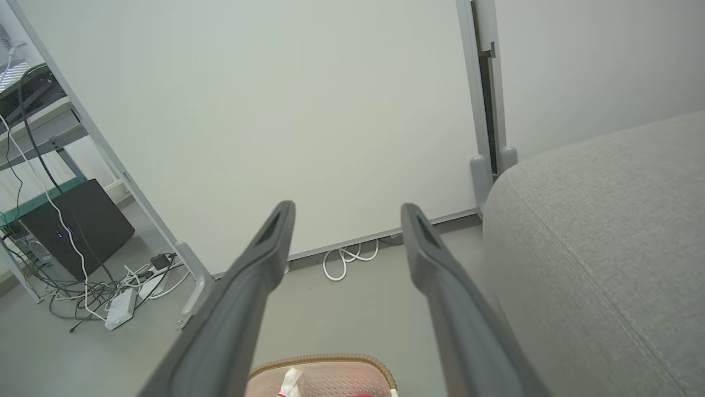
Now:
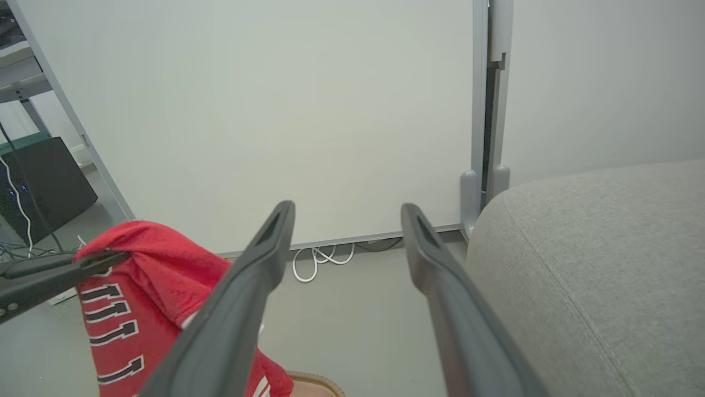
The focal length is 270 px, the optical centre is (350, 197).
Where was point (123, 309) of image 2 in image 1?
moved
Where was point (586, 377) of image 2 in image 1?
[586, 311]
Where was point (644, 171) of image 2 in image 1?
[635, 131]
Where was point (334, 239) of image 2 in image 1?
[357, 237]
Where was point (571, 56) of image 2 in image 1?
[558, 34]
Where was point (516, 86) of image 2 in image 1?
[510, 70]
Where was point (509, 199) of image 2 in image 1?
[511, 175]
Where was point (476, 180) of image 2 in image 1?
[485, 164]
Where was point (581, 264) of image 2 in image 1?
[576, 221]
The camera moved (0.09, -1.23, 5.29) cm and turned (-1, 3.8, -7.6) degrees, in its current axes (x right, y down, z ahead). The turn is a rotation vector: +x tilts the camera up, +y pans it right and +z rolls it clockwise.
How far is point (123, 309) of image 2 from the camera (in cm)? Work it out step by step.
In image 1: it moved, so can't triangulate
Estimated depth ≈ 19.0 cm
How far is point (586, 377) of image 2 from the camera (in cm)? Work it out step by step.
In image 1: (586, 311)
Lens distortion: too large to triangulate
Estimated depth ≈ 19.1 cm
